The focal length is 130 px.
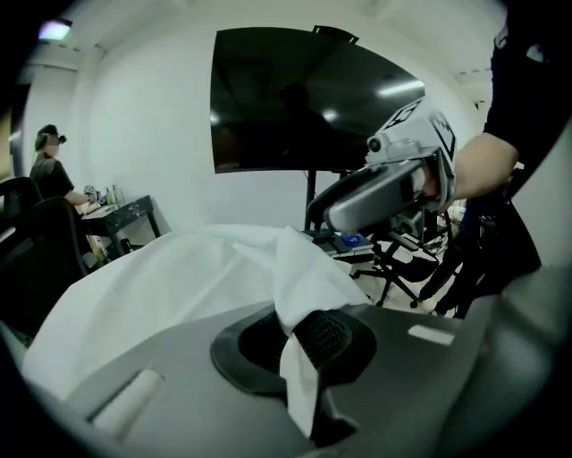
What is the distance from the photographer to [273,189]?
38.95 inches

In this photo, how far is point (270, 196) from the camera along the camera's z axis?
3.320ft

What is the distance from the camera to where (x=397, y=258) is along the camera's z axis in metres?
0.802

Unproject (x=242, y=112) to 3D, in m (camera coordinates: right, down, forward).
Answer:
(-0.175, -0.439, 0.419)

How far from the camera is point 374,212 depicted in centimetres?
9.1

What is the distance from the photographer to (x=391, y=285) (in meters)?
1.079

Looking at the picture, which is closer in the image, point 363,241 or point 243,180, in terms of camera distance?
point 363,241

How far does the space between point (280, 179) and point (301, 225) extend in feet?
1.413

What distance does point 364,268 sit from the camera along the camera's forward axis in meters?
1.316

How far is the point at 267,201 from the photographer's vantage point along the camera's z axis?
1.029 metres

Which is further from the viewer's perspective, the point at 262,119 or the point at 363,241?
the point at 363,241

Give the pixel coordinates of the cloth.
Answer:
[178,277]

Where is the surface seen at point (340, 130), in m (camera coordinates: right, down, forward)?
(0.235, -0.421, 0.502)

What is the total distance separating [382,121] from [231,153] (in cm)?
73.5

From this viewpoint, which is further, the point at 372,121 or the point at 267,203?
the point at 267,203

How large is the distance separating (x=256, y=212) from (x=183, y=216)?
65.1 centimetres

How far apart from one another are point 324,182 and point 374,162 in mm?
935

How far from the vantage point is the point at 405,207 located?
0.287ft
